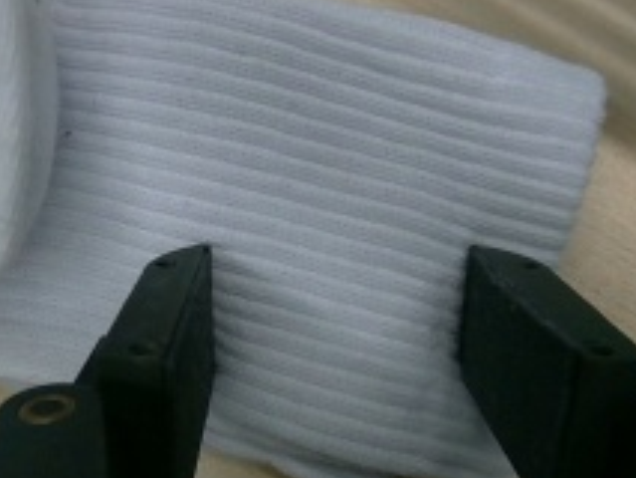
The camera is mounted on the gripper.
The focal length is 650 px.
- Which is the more faraway one, the ribbed cuff at (323, 126) or point (31, 129)?
- The ribbed cuff at (323, 126).
- Which is the more faraway one, point (374, 324) or point (607, 97)?
- Point (607, 97).
- Which is the more faraway one, point (595, 192) or point (461, 270)?
- Point (595, 192).
- If I'm looking through this camera, how far away is point (332, 210), in centimetres?
- Roughly 10.8 centimetres.
